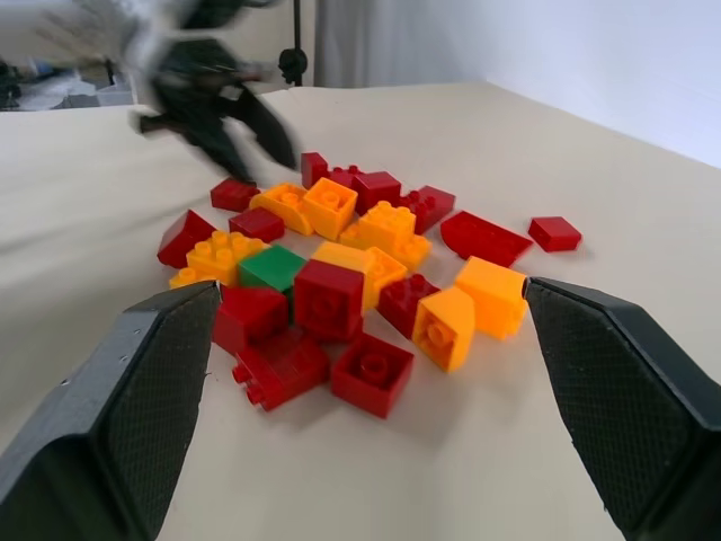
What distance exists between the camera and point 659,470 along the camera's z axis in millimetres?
62

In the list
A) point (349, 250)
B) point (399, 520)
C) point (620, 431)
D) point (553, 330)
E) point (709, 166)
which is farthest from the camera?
point (709, 166)

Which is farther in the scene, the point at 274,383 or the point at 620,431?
the point at 274,383

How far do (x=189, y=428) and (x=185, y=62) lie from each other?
0.257 m

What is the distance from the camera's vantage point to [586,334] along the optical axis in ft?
0.256

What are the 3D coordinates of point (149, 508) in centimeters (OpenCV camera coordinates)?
(-3.1, 3.6, 6.7)

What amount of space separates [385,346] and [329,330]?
2.9 cm

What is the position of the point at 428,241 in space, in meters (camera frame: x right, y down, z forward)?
(0.054, -0.019, 0.317)

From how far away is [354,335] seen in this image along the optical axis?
0.228 metres

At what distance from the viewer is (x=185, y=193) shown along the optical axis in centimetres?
39.0

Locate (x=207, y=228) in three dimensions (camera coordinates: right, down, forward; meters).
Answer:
(-0.099, -0.028, 0.303)

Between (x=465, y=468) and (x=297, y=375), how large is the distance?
8.6 cm

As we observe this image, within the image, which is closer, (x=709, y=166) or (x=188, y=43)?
(x=188, y=43)

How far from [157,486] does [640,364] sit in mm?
76

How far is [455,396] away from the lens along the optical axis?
0.736 feet

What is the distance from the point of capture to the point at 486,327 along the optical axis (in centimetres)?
25.6

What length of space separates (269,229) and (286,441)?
16.1 centimetres

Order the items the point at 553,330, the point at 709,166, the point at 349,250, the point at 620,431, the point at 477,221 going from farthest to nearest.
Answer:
1. the point at 709,166
2. the point at 477,221
3. the point at 349,250
4. the point at 553,330
5. the point at 620,431

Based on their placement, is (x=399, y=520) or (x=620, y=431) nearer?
(x=620, y=431)

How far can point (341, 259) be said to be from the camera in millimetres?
230

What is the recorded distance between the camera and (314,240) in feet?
1.089

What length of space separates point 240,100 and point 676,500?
0.313 m

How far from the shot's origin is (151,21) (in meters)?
0.271
